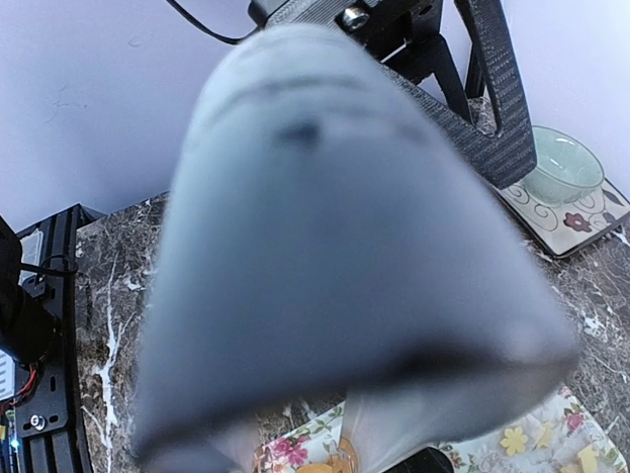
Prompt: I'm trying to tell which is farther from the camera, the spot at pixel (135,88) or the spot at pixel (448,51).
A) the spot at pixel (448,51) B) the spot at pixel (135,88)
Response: B) the spot at pixel (135,88)

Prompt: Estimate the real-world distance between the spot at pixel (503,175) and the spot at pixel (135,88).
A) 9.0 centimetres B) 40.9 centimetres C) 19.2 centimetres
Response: B) 40.9 centimetres

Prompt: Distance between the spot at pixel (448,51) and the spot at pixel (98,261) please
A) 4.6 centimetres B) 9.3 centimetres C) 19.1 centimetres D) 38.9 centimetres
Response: D) 38.9 centimetres

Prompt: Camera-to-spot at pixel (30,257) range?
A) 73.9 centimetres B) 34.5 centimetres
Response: B) 34.5 centimetres

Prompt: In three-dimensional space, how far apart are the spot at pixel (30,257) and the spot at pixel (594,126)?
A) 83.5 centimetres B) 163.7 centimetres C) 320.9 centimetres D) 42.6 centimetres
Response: A) 83.5 centimetres

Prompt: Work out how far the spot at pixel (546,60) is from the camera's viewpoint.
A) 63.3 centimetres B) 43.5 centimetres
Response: B) 43.5 centimetres

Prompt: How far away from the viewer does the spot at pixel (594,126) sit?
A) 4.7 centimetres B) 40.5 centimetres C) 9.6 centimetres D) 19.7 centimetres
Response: B) 40.5 centimetres

